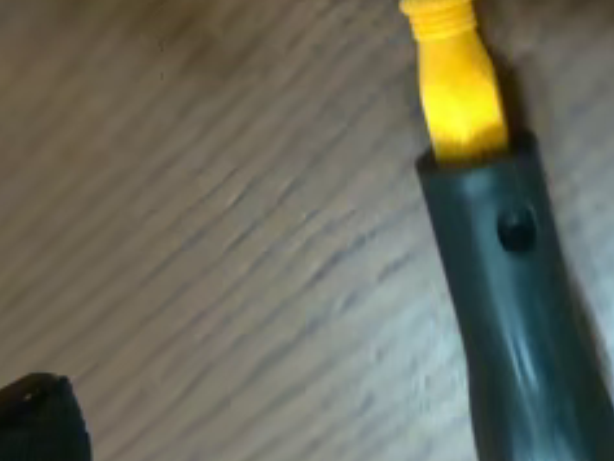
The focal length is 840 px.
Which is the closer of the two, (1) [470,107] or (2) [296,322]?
(1) [470,107]

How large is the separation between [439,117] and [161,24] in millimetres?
47

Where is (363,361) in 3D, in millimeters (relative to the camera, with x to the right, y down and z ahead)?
(10, 22, 147)

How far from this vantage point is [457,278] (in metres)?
0.12

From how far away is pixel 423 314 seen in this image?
140 mm

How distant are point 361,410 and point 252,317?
25 millimetres

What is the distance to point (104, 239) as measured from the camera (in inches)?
5.92

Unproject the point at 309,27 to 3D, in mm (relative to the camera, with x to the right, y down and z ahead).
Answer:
(1, -30, 125)

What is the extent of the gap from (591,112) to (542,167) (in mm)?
11

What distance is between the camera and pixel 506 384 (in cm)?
12.2

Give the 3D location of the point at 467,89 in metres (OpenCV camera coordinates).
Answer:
(0.022, -0.019, 0.111)

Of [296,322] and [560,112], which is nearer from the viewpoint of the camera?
[560,112]

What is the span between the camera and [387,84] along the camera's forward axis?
12.5cm

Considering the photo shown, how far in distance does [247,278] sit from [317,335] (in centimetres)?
1.5

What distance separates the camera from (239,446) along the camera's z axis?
0.529 ft

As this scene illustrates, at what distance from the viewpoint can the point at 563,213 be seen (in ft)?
0.41

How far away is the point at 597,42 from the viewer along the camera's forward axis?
114mm

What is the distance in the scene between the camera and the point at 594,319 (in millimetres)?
131

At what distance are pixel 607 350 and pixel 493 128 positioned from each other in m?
0.05

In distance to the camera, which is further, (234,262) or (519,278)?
(234,262)

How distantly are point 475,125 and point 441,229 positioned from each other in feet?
0.05
